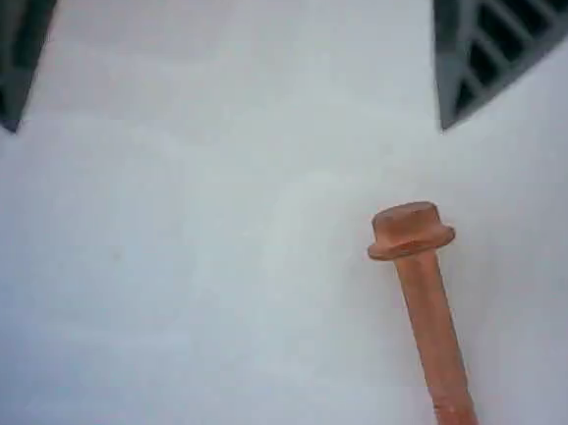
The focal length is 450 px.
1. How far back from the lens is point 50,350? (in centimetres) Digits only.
21.8
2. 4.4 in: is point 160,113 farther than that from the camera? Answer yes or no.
Yes.
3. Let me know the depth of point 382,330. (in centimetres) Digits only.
22.9
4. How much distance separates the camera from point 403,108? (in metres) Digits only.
0.235
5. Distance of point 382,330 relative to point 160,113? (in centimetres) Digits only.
15.8
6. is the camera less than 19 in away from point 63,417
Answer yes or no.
Yes.
